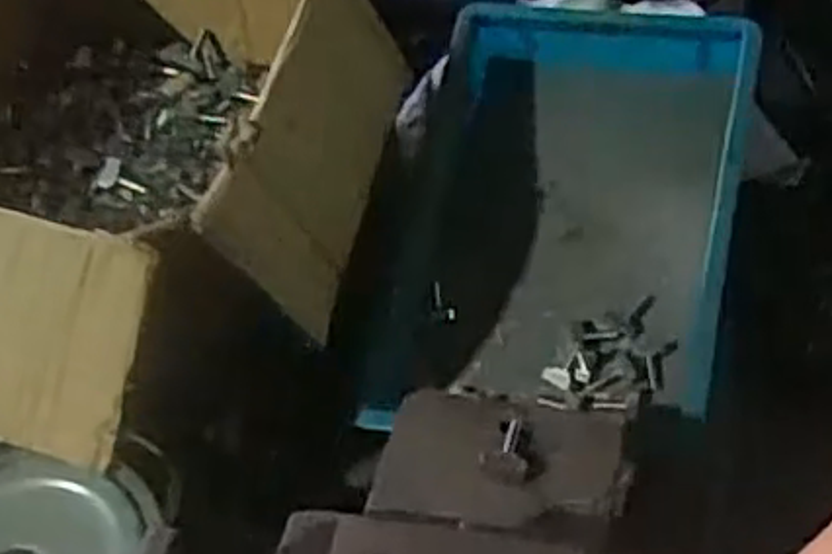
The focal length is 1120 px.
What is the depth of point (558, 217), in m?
0.797
